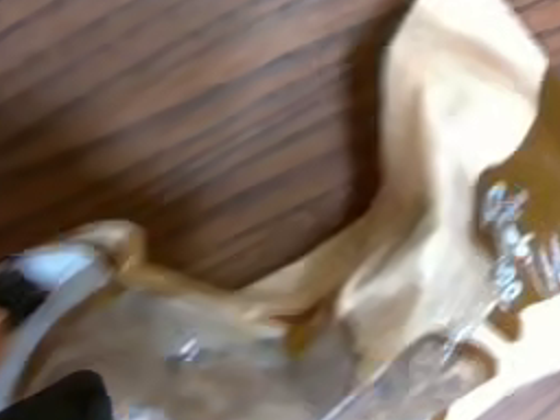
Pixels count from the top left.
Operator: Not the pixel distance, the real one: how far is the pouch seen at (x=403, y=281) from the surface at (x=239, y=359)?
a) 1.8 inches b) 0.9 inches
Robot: a
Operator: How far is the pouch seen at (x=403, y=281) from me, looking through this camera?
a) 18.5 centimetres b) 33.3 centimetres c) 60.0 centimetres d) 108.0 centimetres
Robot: a
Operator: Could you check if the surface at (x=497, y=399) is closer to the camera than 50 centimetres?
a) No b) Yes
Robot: b
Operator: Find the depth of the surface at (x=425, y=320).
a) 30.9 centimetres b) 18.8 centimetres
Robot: b
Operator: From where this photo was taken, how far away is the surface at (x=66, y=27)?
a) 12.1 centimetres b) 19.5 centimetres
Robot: b
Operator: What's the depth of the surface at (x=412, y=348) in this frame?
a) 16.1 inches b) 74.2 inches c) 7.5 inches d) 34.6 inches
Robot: c
